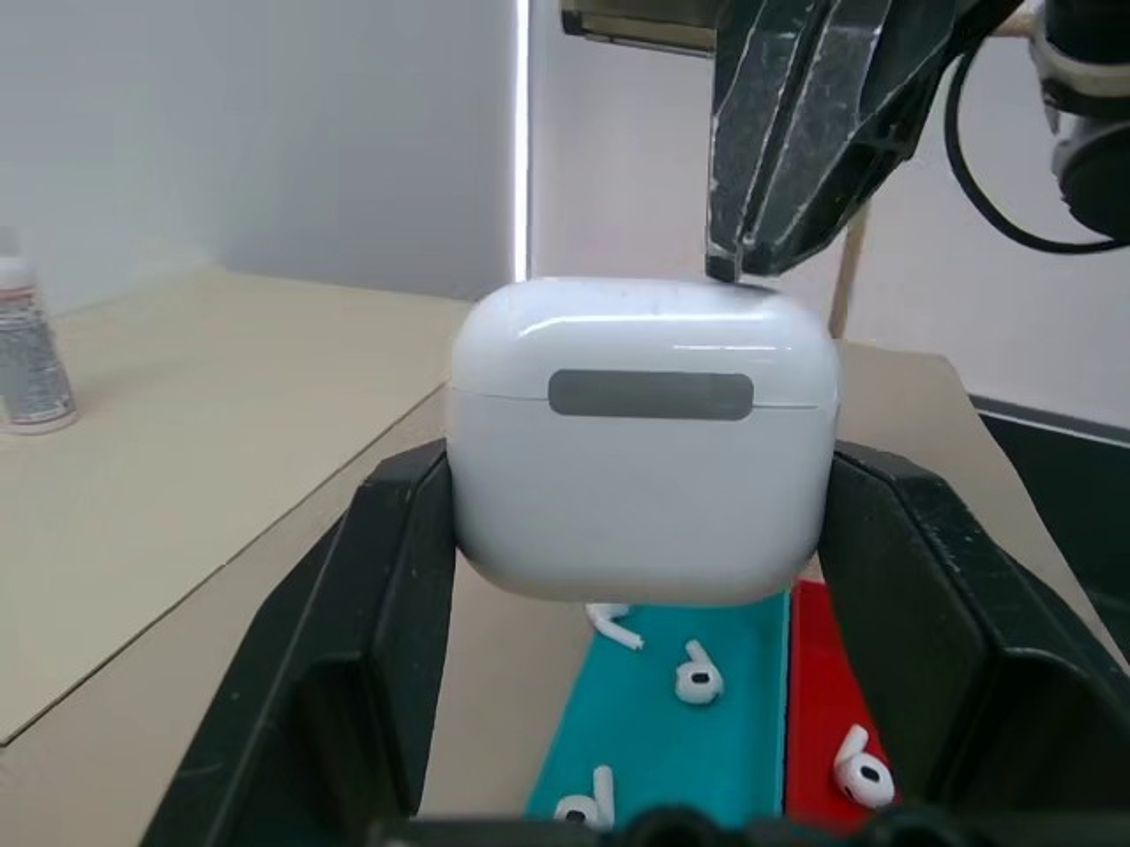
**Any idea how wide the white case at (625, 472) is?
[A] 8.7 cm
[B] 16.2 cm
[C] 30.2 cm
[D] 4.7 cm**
[D] 4.7 cm

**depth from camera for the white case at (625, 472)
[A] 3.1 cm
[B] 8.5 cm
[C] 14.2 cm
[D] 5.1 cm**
[B] 8.5 cm

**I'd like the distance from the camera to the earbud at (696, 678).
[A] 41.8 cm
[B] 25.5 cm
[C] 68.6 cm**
[B] 25.5 cm

